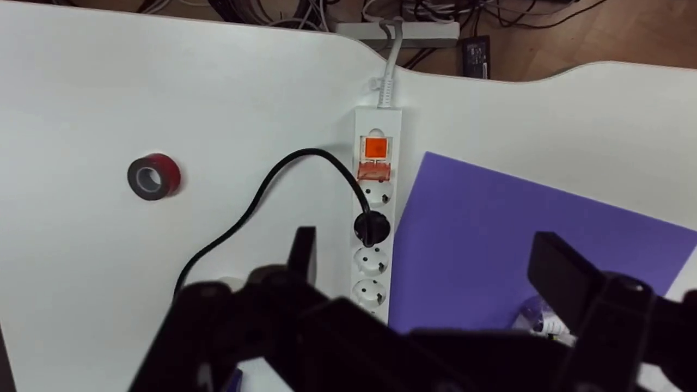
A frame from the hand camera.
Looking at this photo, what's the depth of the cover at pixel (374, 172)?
412 mm, roughly.
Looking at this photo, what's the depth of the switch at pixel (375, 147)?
411 mm, roughly.
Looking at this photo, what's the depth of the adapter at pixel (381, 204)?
432 mm, roughly.
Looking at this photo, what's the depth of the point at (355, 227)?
440 mm, roughly.
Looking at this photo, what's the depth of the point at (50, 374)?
610 mm, roughly.
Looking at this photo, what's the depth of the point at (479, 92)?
420 mm, roughly.
